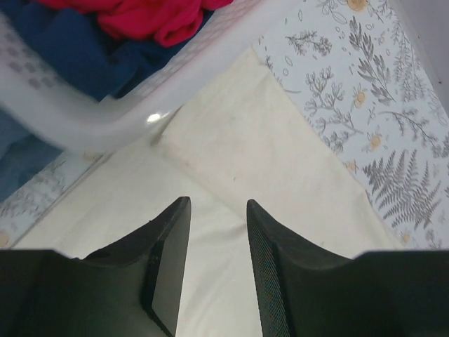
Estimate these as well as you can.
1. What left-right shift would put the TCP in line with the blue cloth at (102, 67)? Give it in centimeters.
left 6.3 cm
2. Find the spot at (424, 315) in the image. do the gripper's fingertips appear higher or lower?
higher
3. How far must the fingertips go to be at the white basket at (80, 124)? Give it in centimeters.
7.9 cm
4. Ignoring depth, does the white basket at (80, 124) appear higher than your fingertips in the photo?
yes
